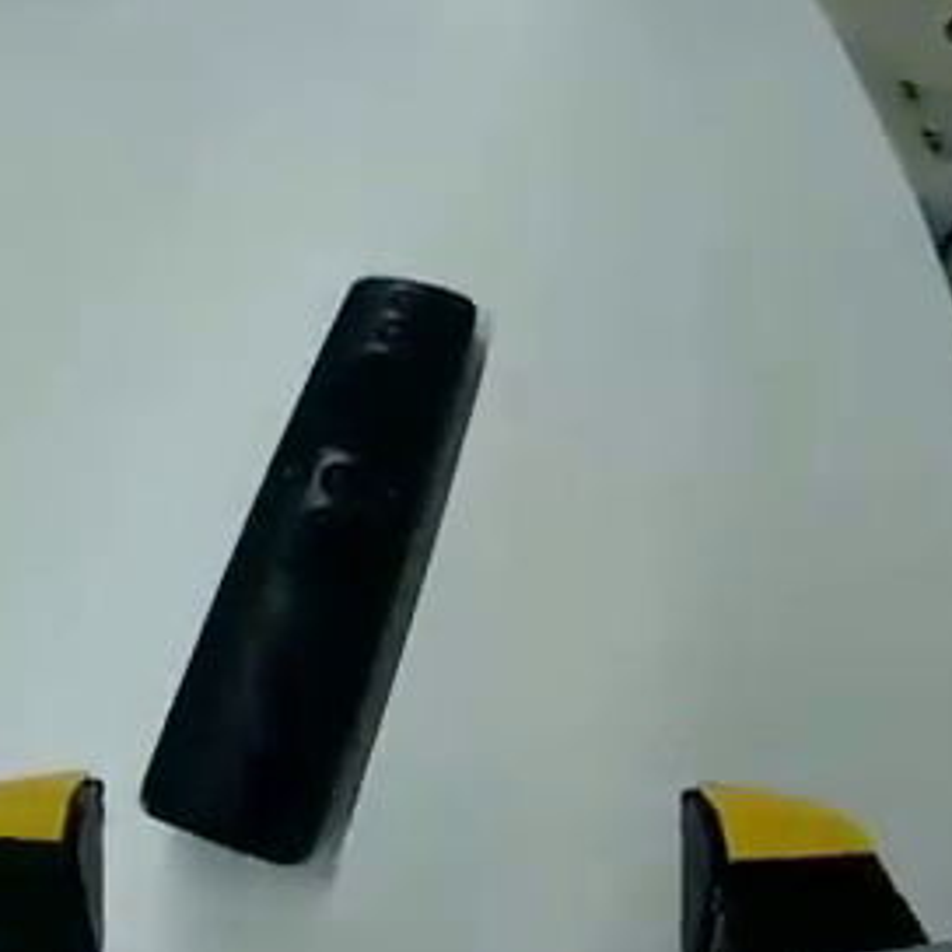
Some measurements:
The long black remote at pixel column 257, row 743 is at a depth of 13.7 cm.
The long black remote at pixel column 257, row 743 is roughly 3.8 cm across.
